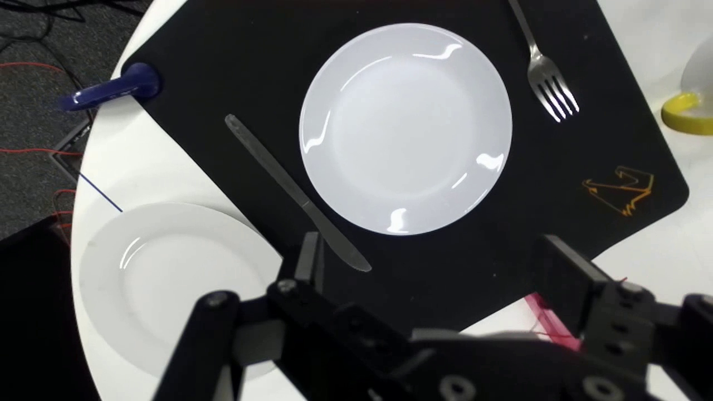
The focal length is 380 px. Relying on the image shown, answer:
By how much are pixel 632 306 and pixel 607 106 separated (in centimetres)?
30.9

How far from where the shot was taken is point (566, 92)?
1.123 feet

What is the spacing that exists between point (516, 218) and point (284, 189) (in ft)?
0.78

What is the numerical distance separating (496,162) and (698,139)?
0.19 m

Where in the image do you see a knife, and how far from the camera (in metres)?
(304,200), 0.393 metres

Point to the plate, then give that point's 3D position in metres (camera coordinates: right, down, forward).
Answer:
[406, 134], at (0.053, -0.062, 0.361)

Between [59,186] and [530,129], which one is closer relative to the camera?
[530,129]

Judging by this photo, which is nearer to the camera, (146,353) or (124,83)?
(124,83)

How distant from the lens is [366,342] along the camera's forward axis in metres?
0.09

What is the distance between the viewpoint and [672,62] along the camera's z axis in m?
0.33

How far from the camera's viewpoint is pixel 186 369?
0.265ft

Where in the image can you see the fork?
[536,58]

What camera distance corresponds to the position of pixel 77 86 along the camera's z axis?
1.11 metres

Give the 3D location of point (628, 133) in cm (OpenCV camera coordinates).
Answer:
(25.6, -6.1, 35.3)

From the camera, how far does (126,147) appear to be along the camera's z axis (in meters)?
0.38

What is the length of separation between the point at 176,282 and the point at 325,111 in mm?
259

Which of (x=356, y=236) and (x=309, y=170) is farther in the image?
(x=356, y=236)

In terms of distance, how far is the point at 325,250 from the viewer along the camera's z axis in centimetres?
41.4

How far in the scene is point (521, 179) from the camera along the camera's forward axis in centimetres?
37.3

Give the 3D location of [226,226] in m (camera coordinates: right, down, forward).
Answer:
(-0.127, 0.028, 0.390)
